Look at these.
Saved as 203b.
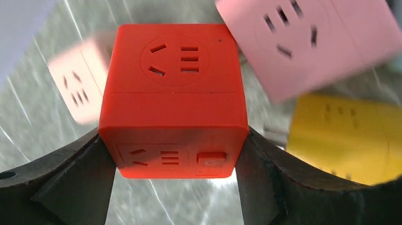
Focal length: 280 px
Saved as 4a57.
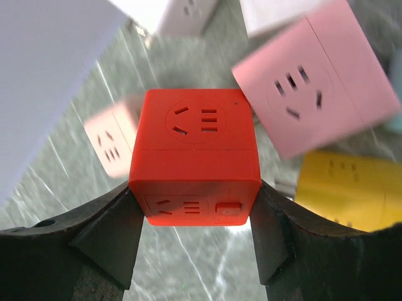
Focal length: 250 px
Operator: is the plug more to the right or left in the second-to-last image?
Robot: Right.
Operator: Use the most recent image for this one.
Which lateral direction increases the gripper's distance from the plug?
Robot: Left.
